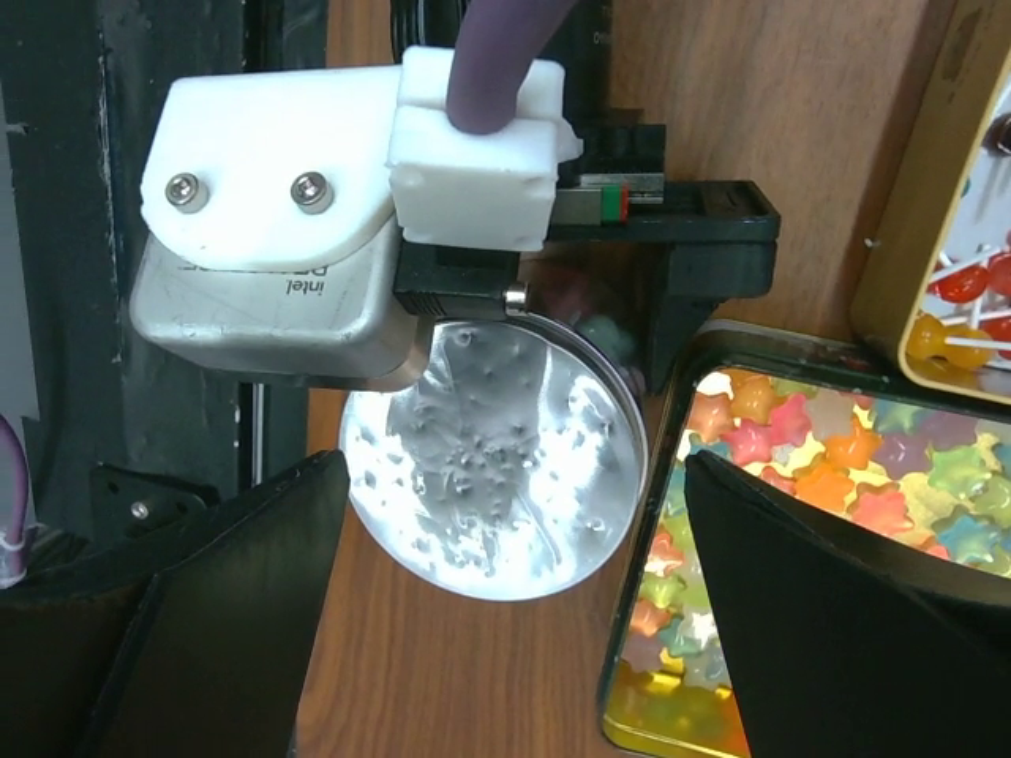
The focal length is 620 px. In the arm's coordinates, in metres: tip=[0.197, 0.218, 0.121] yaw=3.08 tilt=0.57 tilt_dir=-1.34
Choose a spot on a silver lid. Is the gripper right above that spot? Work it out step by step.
Silver lid: pixel (499, 469)
Going straight down, the gripper lands at: (523, 438)
Offset right in the picture ~ -0.007 m
Offset up in the picture ~ -0.010 m
Picture right, in the arm's axes = (cos(yaw), sin(yaw)) = (cos(3.08), sin(3.08)) = (-0.998, 0.062)
Picture up, in the arm's axes = (-sin(yaw), cos(yaw)) = (-0.062, -0.998)
Move = offset right * picture right + offset up * picture up = -0.007 * (-0.998, 0.062) + (-0.010) * (-0.062, -0.998) = (0.008, 0.010) m
Goal = tip + move = (0.197, 0.218) + (0.008, 0.010) = (0.205, 0.228) m
Length of the move = sqrt(0.008**2 + 0.010**2) = 0.013 m
Lined up (within 0.02 m)? 0.013 < 0.02, so yes
